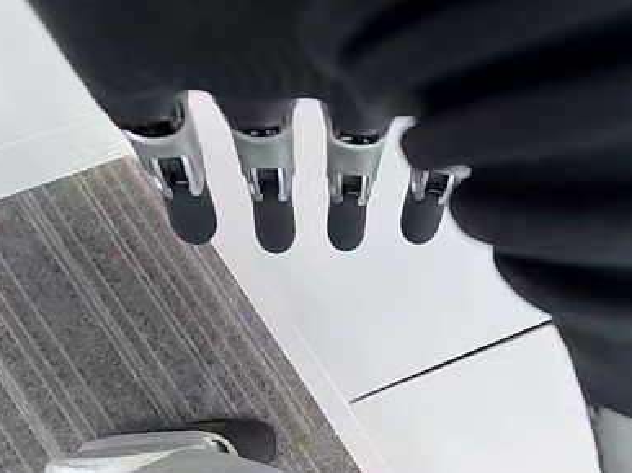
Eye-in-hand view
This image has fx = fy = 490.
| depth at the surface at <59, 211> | 0.64 m |
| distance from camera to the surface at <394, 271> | 0.37 m |
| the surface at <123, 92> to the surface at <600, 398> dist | 0.09 m |
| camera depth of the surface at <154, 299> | 0.63 m |
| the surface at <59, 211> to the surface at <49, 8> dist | 0.62 m |
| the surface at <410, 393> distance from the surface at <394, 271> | 0.15 m |
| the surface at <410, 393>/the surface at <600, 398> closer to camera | The surface at <600, 398> |
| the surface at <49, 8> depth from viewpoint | 0.08 m |
